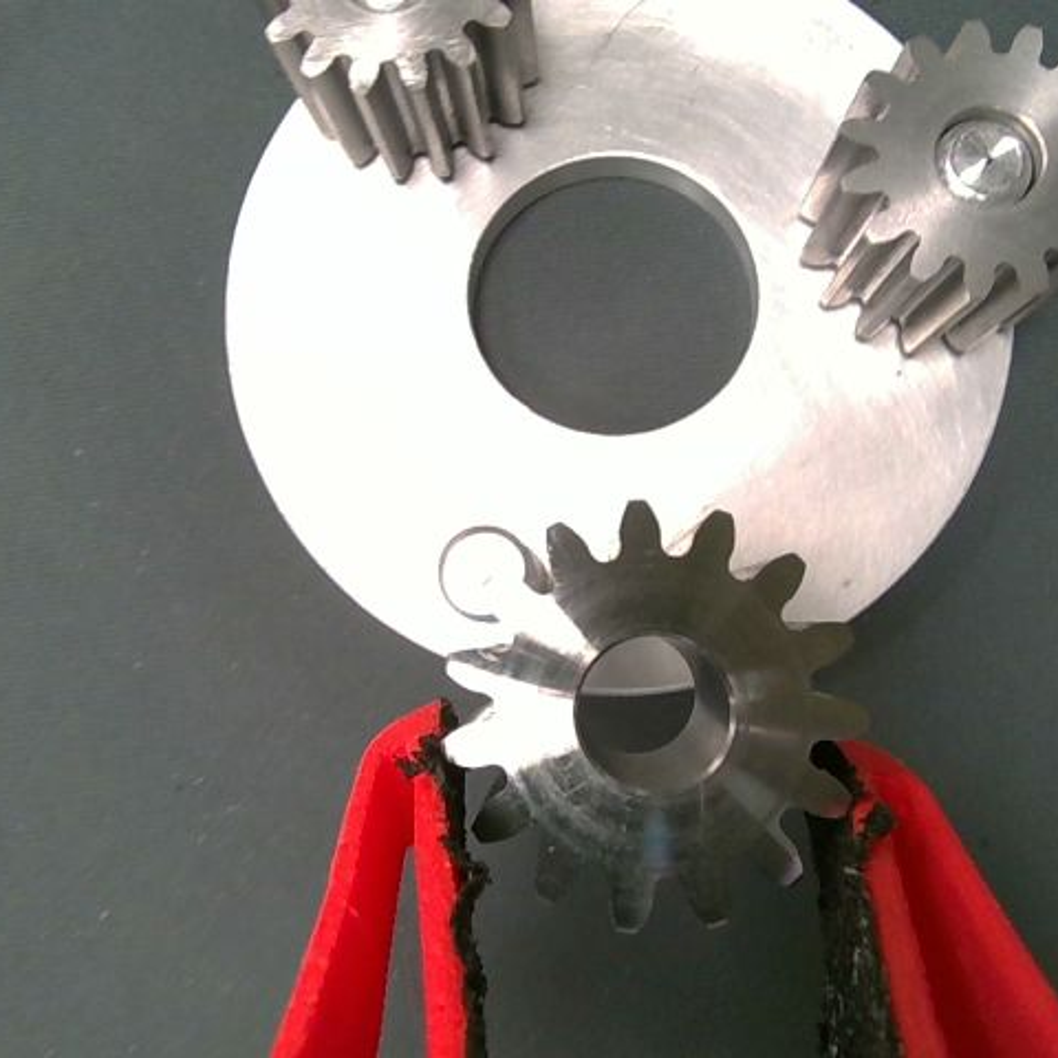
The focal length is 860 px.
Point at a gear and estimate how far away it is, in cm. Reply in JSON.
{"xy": [962, 199], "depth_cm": 12.4}
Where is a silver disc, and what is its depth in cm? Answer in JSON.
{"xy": [838, 446], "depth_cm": 14.8}
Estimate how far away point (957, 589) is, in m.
0.151
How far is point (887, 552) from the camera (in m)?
0.147
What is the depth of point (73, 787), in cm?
14.9
